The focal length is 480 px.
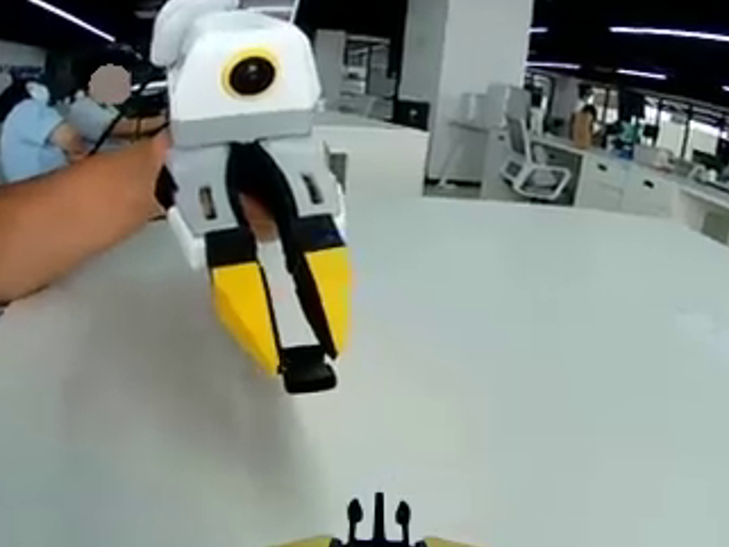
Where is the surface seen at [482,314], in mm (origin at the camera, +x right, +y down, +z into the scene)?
(92, 31, 365)

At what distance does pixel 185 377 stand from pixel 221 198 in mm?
107

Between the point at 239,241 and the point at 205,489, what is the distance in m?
0.109

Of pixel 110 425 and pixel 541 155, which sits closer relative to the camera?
pixel 110 425

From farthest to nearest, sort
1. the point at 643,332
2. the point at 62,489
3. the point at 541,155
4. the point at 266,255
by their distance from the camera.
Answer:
the point at 541,155, the point at 266,255, the point at 643,332, the point at 62,489

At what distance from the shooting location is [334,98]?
5.777 metres

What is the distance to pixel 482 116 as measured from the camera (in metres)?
4.043

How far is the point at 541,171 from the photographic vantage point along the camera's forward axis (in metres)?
3.133

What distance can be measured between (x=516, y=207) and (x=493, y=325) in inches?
18.95

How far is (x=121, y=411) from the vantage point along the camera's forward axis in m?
0.223

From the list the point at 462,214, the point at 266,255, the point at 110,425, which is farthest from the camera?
the point at 462,214

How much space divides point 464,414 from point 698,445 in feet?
0.483

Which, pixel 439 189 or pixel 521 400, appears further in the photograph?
pixel 439 189

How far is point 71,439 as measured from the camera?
0.197 metres

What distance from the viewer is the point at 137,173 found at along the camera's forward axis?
31.6 centimetres

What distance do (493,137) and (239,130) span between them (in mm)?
3905

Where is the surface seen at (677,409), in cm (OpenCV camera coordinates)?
(20.4, 8.3, 25.4)

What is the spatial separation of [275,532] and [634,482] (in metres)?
0.173

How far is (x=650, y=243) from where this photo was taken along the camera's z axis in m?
0.672

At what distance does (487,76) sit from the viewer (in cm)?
455.3

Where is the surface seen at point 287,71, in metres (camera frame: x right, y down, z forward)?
(-0.038, -0.100, 0.219)

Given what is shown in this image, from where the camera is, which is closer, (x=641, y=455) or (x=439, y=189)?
(x=641, y=455)

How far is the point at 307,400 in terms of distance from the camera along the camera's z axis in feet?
0.812
